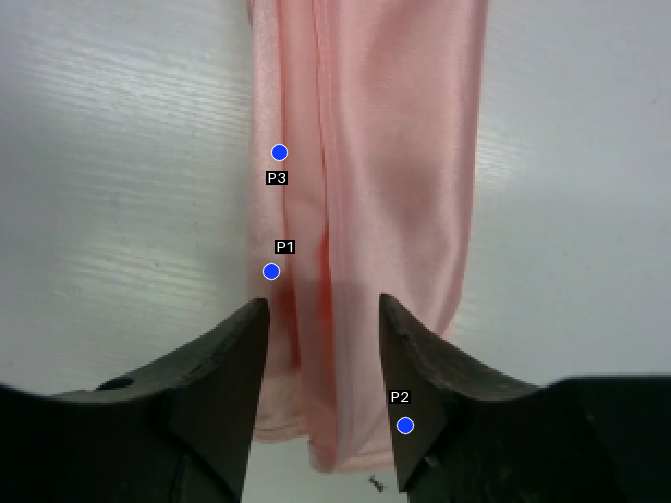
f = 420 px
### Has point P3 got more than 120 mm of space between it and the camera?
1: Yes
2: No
1

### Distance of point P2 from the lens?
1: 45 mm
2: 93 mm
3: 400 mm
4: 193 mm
2

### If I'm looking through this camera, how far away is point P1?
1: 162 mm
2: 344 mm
1

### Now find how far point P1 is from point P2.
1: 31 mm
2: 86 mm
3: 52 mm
2

